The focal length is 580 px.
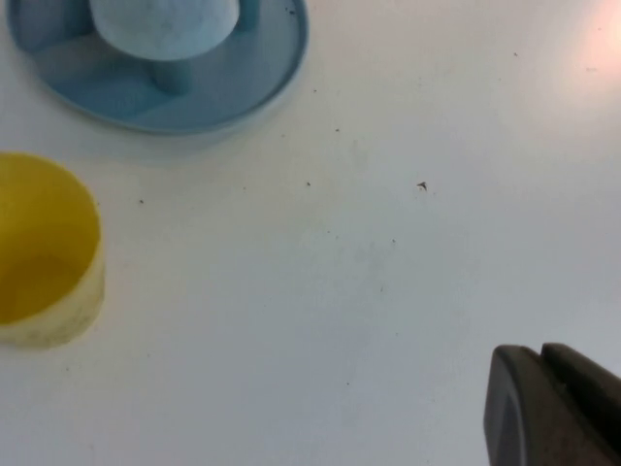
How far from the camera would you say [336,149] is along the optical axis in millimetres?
389

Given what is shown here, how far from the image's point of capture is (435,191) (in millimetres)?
389

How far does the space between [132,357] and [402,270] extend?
0.543ft

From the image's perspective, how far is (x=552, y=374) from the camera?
97 mm

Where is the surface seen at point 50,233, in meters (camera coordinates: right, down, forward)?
(-0.136, -0.004, 0.315)

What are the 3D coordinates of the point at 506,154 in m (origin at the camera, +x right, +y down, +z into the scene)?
(0.139, -0.060, 0.410)

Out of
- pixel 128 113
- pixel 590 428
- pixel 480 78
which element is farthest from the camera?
pixel 480 78

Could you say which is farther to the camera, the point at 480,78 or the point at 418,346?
the point at 480,78

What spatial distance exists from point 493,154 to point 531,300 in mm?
105

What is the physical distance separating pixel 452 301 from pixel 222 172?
16.3 cm

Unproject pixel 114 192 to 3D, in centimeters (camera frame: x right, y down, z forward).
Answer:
(-11.5, -2.9, 35.3)

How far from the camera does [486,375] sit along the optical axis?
1.128ft

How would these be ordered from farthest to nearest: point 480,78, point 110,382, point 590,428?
point 480,78 → point 110,382 → point 590,428

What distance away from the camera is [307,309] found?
0.342m

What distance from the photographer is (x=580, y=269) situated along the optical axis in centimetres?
38.3

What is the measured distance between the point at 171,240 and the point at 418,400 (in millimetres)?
170

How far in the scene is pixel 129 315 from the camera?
1.071 feet

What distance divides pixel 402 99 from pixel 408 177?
0.062m

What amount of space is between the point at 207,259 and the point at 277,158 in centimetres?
8.3

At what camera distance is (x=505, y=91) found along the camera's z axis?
1.416 feet

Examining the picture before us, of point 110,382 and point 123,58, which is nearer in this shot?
point 110,382

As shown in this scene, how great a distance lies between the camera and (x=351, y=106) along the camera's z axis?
40.5cm
